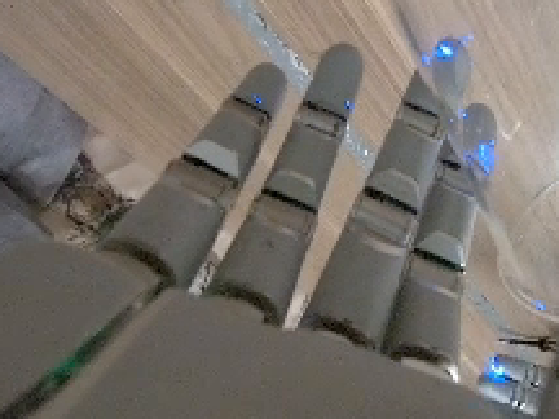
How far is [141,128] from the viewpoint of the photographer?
49.2 cm

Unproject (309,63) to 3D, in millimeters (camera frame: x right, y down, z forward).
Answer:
(19, -76, 321)

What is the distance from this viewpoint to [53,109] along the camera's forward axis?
507mm

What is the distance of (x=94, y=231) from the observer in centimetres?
52.0

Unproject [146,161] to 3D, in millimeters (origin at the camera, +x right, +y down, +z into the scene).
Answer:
(-116, -41, 551)

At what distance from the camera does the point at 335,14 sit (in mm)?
278

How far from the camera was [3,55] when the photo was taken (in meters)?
0.477

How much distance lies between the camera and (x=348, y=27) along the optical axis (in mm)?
283

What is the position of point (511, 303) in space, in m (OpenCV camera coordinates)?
(0.211, 0.080, 0.496)

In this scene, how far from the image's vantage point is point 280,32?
309mm

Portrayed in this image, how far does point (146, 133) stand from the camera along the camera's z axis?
49.7 centimetres

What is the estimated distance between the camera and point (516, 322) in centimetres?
52.8
